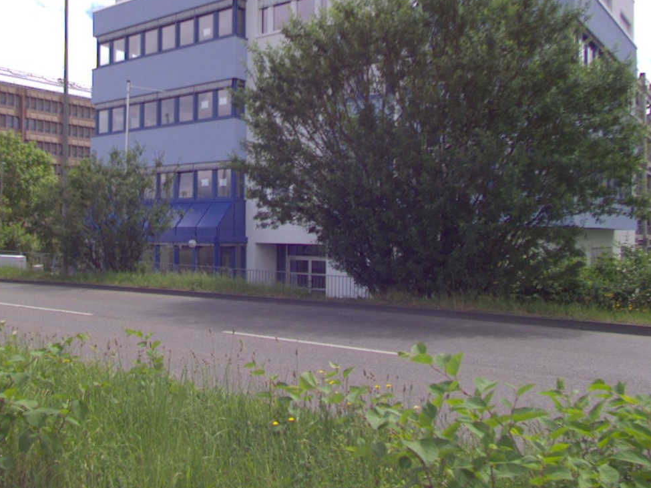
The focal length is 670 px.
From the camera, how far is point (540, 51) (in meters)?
11.9

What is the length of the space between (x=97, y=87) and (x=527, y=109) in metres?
28.5

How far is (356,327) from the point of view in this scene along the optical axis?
10476mm

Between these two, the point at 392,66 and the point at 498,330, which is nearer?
the point at 498,330

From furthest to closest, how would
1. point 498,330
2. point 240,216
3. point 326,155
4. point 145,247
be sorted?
point 240,216
point 145,247
point 326,155
point 498,330

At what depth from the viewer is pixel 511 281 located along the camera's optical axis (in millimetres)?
12982

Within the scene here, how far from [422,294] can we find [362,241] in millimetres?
1560

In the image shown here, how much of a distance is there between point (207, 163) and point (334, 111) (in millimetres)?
16277

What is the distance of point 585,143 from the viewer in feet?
36.9

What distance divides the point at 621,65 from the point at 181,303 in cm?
880

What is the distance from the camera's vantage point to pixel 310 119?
14232mm

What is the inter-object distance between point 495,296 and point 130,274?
32.9 ft

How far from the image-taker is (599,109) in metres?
11.4

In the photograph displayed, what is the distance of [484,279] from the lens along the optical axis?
12549mm

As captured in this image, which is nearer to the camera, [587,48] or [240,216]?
[587,48]

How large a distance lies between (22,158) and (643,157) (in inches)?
2332

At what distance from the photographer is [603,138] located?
36.9 feet

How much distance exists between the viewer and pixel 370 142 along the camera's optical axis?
12062 millimetres

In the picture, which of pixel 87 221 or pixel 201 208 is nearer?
pixel 87 221

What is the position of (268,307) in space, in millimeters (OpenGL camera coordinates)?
(-1125, -1193, -12929)

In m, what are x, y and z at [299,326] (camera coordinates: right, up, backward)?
(-0.43, -1.25, -10.51)

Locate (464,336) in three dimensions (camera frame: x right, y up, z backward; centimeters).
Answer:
(187, -123, -983)

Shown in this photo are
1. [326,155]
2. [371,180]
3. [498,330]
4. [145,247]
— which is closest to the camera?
[498,330]
